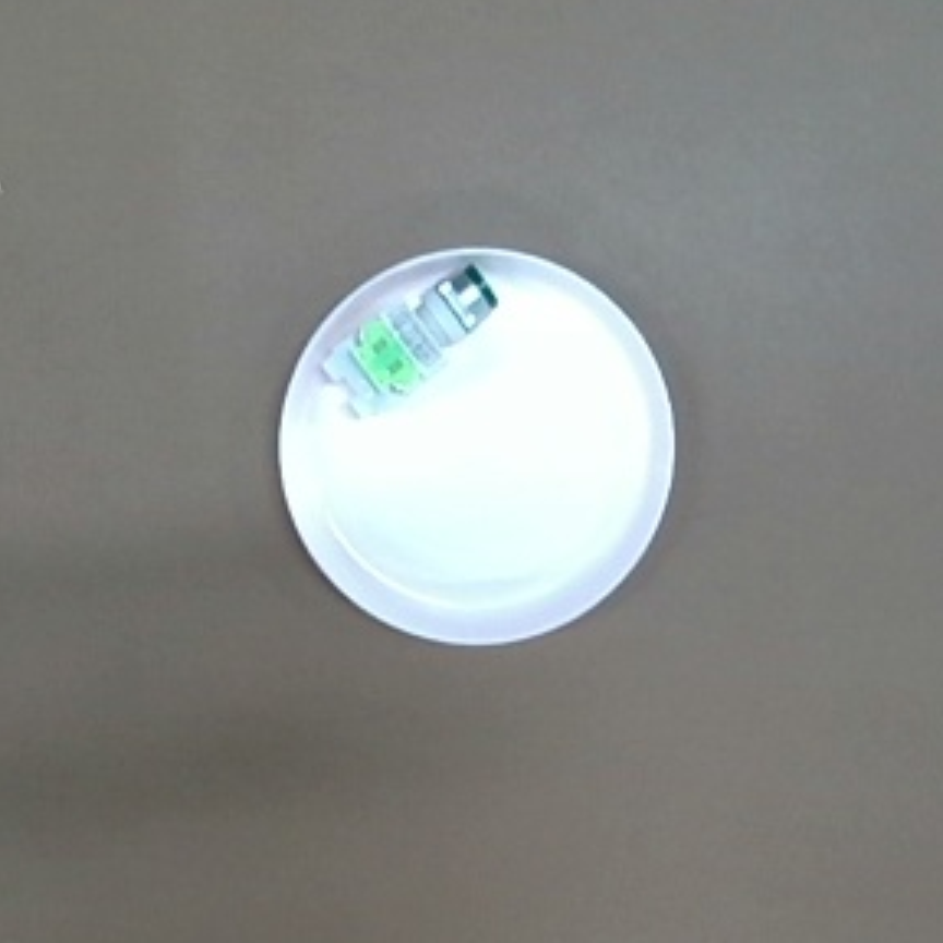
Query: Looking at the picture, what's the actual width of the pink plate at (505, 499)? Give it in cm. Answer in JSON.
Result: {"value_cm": 18.7}
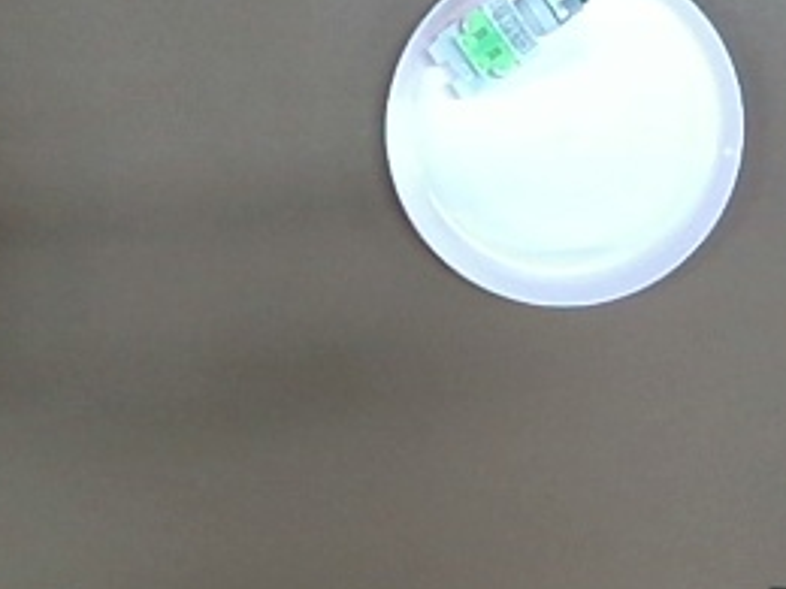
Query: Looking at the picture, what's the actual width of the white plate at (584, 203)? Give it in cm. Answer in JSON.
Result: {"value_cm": 18.7}
